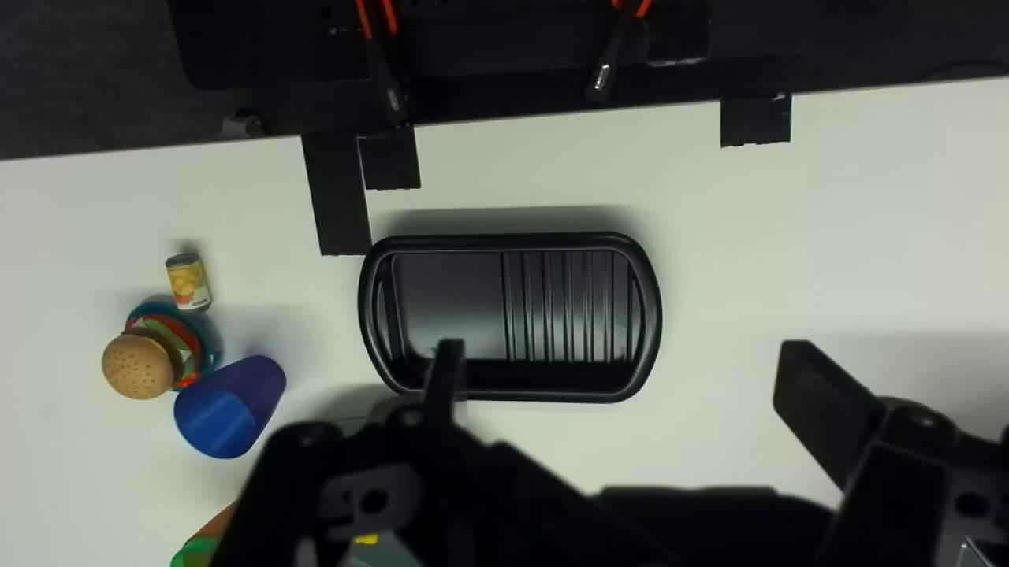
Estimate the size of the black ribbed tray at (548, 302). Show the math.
Physical size ~ 26.1 cm
Edge pixels: (359, 317), (660, 317)
Apparent size = 660 - 359 = 301 px
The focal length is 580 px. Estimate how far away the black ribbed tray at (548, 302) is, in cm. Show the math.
Distance from the camera = focal length * physical size / apparent size = 580 * 26.1 / 301 = 50.3 cm
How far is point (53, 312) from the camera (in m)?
0.60
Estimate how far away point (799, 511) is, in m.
0.09
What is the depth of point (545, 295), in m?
0.51
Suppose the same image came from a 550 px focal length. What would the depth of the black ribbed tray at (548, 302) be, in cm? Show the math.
Distance from the camera = focal length * physical size / apparent size = 550 * 26.1 / 301 = 47.7 cm
